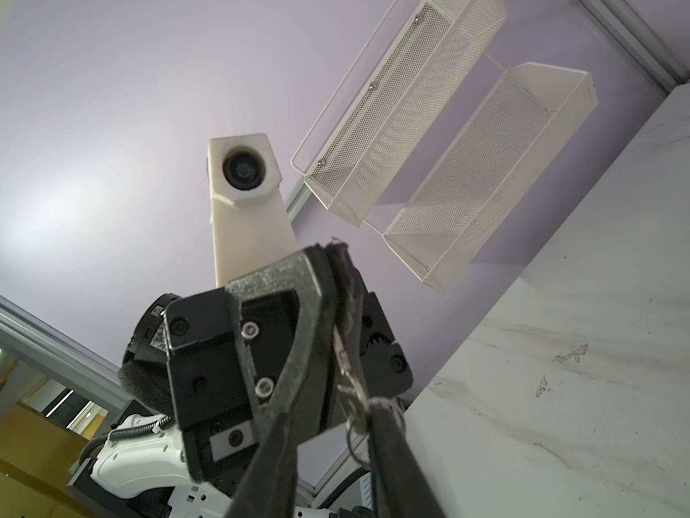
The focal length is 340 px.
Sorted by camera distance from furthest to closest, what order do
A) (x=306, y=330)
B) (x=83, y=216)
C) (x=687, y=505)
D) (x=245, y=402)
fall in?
1. (x=83, y=216)
2. (x=687, y=505)
3. (x=245, y=402)
4. (x=306, y=330)

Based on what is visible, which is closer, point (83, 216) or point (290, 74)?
point (290, 74)

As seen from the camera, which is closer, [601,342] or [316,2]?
[601,342]

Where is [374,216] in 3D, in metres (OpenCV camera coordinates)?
(0.052, -0.074, 0.618)

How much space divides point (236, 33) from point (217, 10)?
0.143 feet

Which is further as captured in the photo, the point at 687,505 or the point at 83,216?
the point at 83,216

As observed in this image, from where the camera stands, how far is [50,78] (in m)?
0.523

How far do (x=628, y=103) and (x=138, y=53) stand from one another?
828 millimetres

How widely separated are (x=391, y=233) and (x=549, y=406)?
31.8 centimetres

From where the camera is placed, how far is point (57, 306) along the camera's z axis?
2.089ft

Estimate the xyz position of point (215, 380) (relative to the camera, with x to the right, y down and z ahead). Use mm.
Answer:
(-56, 49, 149)

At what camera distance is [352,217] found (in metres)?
0.481

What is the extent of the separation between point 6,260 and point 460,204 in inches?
32.80

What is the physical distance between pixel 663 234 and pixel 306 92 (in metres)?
0.527

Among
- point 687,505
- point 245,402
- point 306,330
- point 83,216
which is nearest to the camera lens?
point 306,330

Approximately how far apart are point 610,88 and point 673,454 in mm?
527

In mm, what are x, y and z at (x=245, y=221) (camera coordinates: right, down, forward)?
(-53, -19, 176)

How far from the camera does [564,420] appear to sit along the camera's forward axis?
430mm

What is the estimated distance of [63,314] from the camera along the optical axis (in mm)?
643

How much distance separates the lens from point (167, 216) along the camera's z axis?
59.8 cm

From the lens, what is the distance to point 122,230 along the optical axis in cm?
60.1

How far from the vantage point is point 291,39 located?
0.525m

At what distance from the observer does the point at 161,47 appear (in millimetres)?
518
